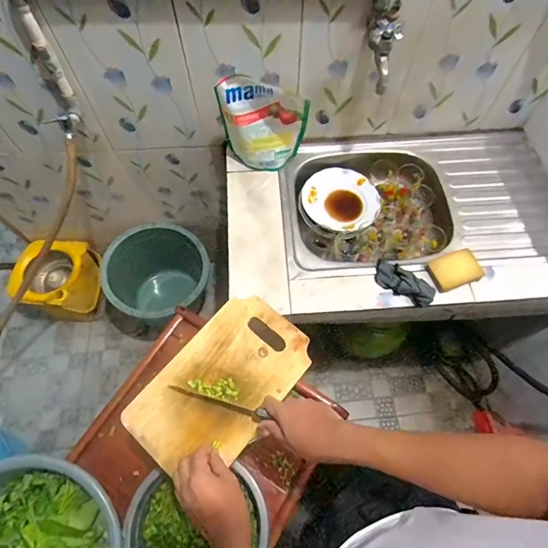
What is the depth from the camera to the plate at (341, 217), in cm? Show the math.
Edges: (299, 200), (380, 200)
Physical span parallel to the image plane ≈ 21.5 cm
Span in pixels = 380 - 299 = 81 px
Focal length ≈ 370 px
Depth = focal length × physical span / span in pixels = 370 × 21.5 / 81 = 98.2 cm
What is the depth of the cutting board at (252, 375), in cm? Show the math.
Edges: (288, 320), (154, 461)
Physical span parallel to the image plane ≈ 31.7 cm
Span in pixels = √((288 - 154)² + (461 - 320)²) = 195 px
Depth = focal length × physical span / span in pixels = 370 × 31.7 / 195 = 60.1 cm
